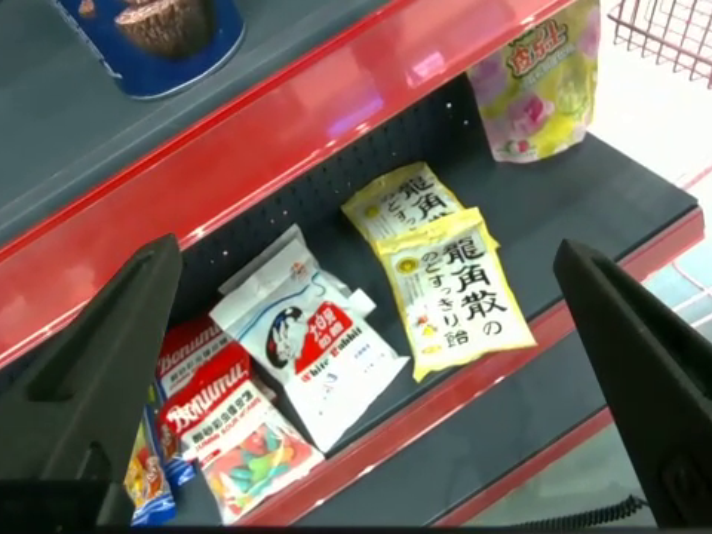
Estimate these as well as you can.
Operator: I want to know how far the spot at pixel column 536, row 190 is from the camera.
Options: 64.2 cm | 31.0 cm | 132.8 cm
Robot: 64.2 cm
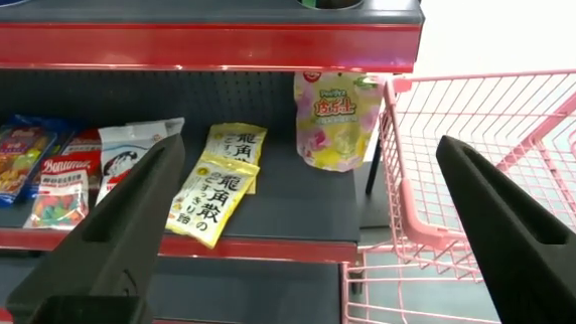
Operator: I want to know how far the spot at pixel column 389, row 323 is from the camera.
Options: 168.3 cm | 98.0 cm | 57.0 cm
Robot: 98.0 cm
